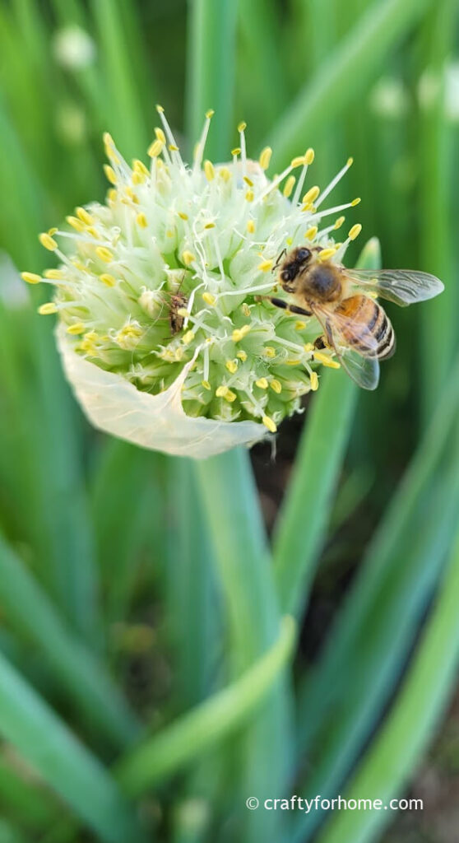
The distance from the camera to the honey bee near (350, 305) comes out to 123 millimeters.
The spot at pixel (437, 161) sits 171 millimeters from the camera.
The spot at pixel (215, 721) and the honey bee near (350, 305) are 49 millimeters apart.
